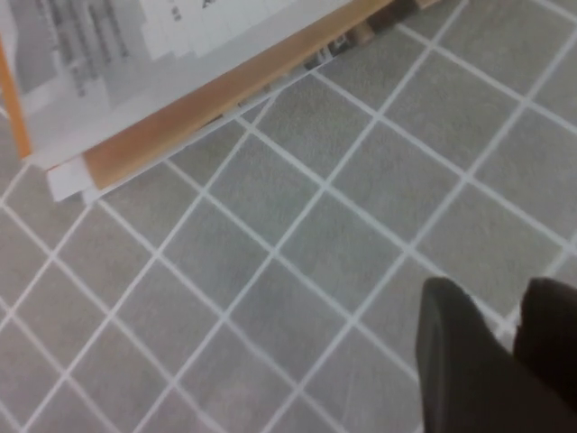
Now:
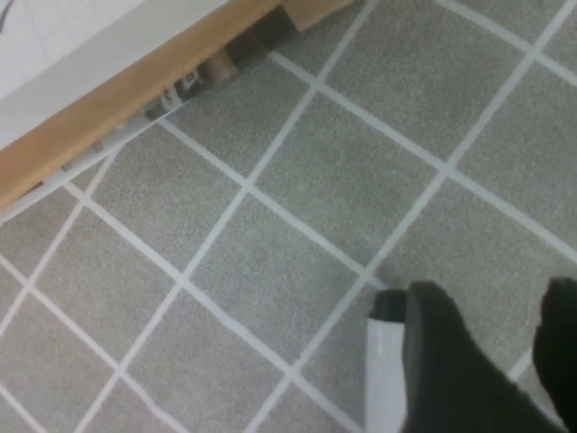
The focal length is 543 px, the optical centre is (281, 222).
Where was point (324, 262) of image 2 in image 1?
[435, 168]
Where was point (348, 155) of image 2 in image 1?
[455, 93]
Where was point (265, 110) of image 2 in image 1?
[392, 64]
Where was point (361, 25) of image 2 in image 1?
[465, 5]
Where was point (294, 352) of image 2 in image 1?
[411, 231]
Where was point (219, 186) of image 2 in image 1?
[356, 117]
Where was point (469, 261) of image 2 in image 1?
[542, 163]
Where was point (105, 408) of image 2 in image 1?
[262, 277]
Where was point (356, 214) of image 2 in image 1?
[460, 134]
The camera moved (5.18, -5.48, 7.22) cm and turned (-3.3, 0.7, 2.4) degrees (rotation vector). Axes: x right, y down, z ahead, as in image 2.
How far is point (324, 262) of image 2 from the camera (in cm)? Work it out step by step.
In image 1: (435, 168)
Lens distortion: small
Corrected for the turn = (435, 168) rotated by (3.3, -0.7, -2.4) degrees = (426, 130)
Disparity in y = 130 − 262 = -132 px
Pixels from centre = 130 − 222 = -92 px
Depth = (focal length × move down − pixels from centre × move ahead) / disparity = (543 × (-5.48) − (-92) × 7.22) / (-132) = (-2975.64 − (-664.24)) / (-132) = -2311.4 / (-132) = 17.5 cm
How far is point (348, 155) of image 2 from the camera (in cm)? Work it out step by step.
In image 1: (455, 93)
Lens distortion: small
Corrected for the turn = (455, 93) rotated by (3.3, -0.7, -2.4) degrees = (444, 53)
Disparity in y = 53 − 155 = -102 px
Pixels from centre = 53 − 222 = -169 px
Depth = (focal length × move down − pixels from centre × move ahead) / disparity = (543 × (-5.48) − (-169) × 7.22) / (-102) = (-2975.64 − (-1220.18)) / (-102) = -1755.46 / (-102) = 17.2 cm
